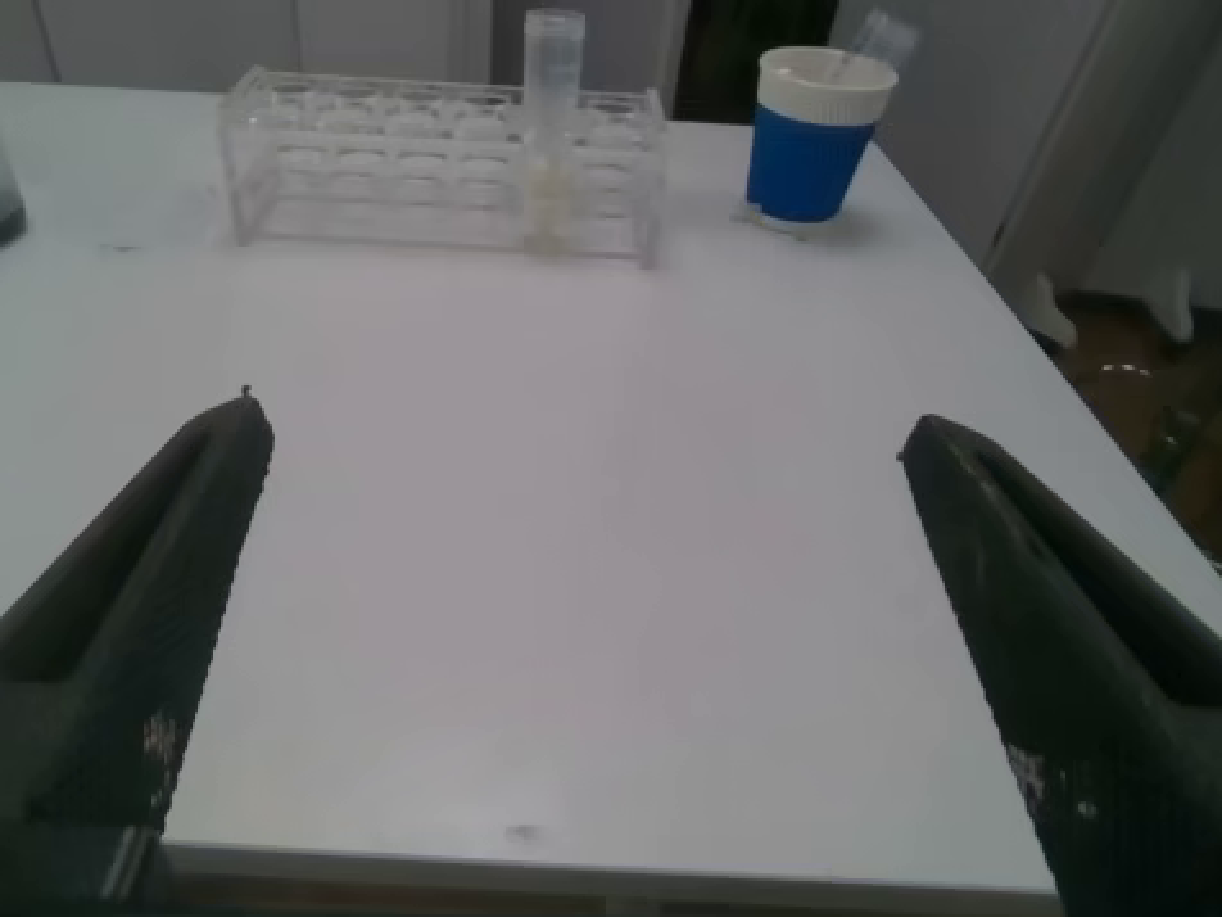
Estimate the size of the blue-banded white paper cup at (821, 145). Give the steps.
True size ~ 10.2 cm
Edge pixels: (813, 223), (831, 49)
Size in pixels = sqrt((831 - 813)**2 + (223 - 49)**2) = 175 px
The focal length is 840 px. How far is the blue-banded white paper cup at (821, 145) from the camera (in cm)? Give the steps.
Distance from the camera = focal length * true size / size in pixels = 840 * 10.2 / 175 = 49.0 cm
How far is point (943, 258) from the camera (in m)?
0.500
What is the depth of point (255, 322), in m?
0.415
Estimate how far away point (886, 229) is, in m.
0.527
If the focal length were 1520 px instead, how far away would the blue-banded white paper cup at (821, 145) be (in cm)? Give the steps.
Distance from the camera = focal length * true size / size in pixels = 1520 * 10.2 / 175 = 88.6 cm
